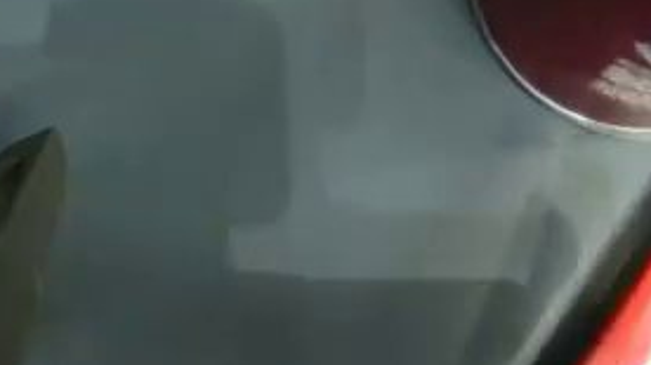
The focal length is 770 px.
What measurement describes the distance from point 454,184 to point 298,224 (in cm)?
3.4

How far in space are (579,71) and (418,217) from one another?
4.3cm

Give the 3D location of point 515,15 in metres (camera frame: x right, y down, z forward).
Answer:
(0.038, -0.034, 0.154)

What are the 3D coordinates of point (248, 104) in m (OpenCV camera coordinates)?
(-0.017, -0.017, 0.165)

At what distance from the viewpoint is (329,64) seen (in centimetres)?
16.7

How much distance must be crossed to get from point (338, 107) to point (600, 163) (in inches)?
2.27

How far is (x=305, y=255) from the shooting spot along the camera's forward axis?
0.159 m

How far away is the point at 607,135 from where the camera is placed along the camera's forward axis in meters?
0.167

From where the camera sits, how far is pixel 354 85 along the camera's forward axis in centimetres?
16.7

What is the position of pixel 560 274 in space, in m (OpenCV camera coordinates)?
(0.049, 0.019, 0.161)

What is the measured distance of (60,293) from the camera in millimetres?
156

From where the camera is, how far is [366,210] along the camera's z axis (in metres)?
0.161

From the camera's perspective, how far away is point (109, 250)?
158mm

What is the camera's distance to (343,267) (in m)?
0.159

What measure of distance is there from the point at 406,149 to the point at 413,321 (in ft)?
0.119

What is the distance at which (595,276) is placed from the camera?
0.161 metres

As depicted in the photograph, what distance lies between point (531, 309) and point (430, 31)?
64 millimetres
